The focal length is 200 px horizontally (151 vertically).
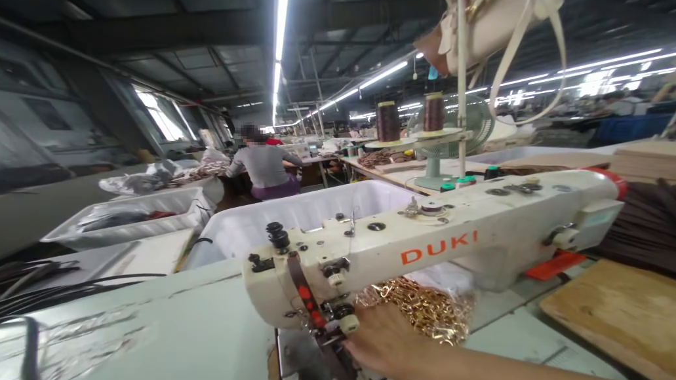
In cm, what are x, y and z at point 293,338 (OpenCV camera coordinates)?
(-6.8, 29.8, 29.1)

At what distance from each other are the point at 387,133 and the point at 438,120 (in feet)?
0.47

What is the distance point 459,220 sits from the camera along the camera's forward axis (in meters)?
0.23

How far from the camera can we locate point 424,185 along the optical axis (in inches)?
39.43

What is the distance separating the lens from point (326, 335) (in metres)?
0.28

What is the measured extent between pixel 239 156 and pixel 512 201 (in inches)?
71.04

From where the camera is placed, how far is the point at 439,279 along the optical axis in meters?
0.30

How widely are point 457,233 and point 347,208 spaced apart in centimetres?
106.7

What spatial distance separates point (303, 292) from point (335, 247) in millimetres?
65

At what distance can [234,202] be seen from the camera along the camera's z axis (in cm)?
220.1

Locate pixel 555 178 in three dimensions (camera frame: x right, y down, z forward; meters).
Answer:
(0.351, -0.025, 0.311)

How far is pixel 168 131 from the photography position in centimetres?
808.9

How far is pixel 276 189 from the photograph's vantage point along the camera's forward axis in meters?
1.82

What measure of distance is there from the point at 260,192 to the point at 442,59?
1.69 metres

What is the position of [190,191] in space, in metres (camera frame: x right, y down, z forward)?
(-1.122, 0.021, 1.610)

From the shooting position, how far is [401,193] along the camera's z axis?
1123 millimetres

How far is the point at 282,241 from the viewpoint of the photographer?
8.34 inches
